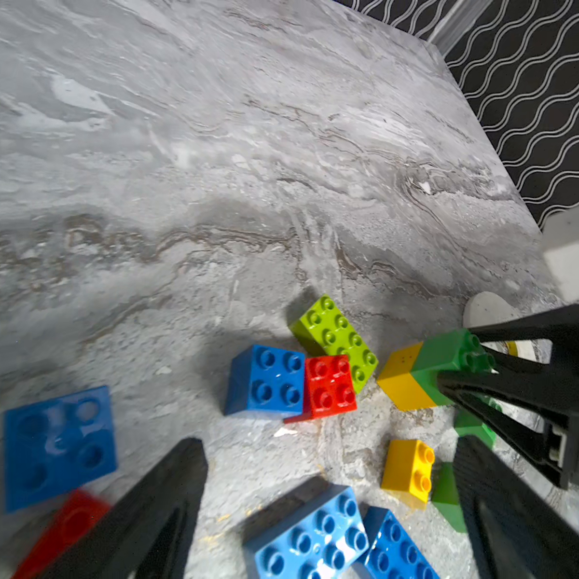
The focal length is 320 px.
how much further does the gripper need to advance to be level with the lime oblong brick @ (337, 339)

About 0.121 m

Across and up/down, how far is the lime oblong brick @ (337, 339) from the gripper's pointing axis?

Right: 0.003 m, then down: 0.052 m

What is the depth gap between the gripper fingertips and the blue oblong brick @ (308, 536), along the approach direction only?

About 0.031 m

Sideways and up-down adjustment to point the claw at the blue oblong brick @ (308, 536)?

Left: 0.013 m, then down: 0.102 m

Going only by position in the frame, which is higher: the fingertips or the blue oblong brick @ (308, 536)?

The fingertips

